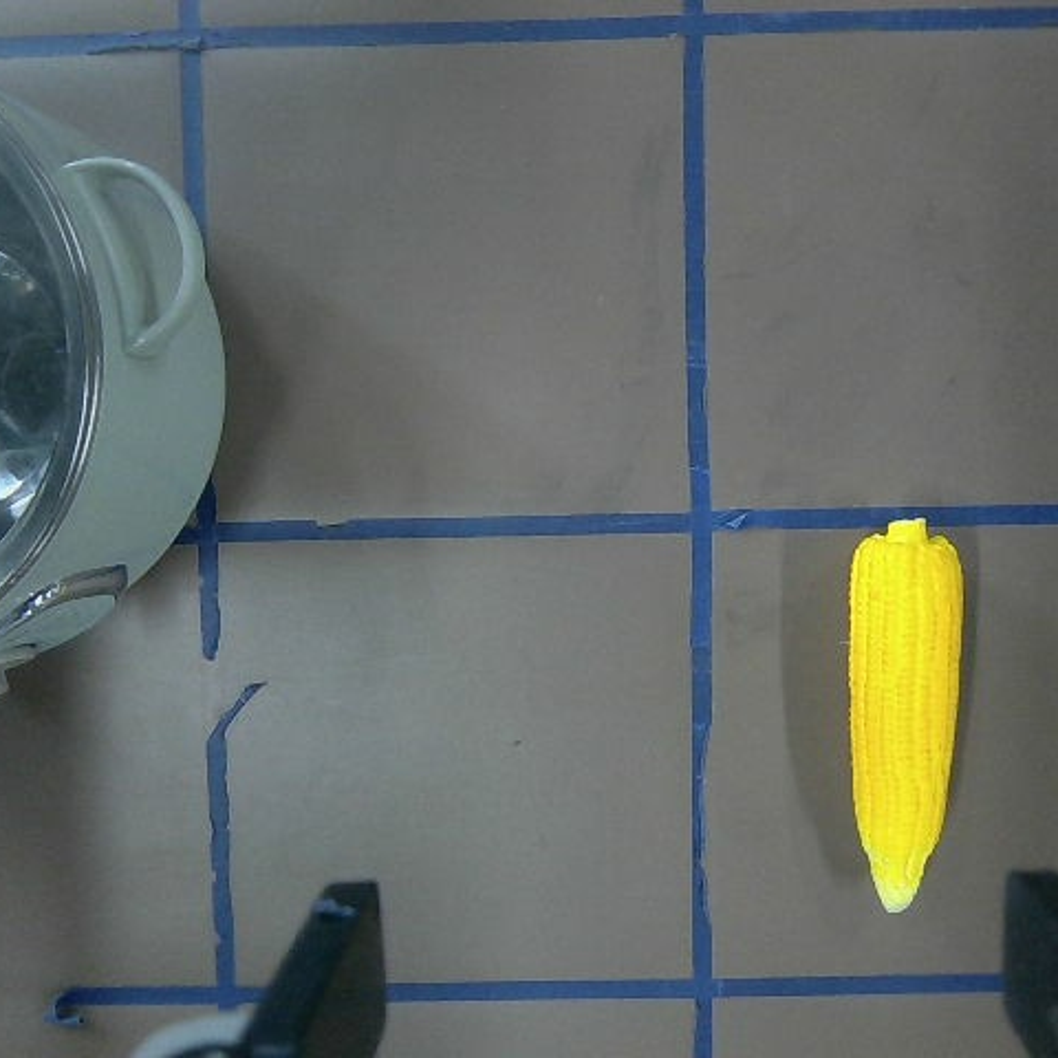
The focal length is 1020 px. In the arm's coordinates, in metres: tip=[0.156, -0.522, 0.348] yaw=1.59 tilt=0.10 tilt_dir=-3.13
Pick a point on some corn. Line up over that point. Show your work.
Corn: pixel (907, 578)
Spot straight below the gripper: (642, 646)
Gap right in the image ≈ 0.119 m
Gap up in the image ≈ 0.034 m
Image right, in the arm's axes = (cos(yaw), sin(yaw)) = (cos(1.59), sin(1.59)) = (-0.019, 1.000)
Image up, in the arm's axes = (-sin(yaw), cos(yaw)) = (-1.000, -0.019)
Move = gap right · image right + gap up · image up = 0.119 · (-0.019, 1.000) + 0.034 · (-1.000, -0.019) = (-0.036, 0.118) m
Goal = tip + move = (0.156, -0.522) + (-0.036, 0.118) = (0.120, -0.404) m
Length of the move = √((-0.036)² + 0.118²) = 0.123 m
Lined up before moving (within 0.02 m)? 0.123 ≥ 0.02, so no
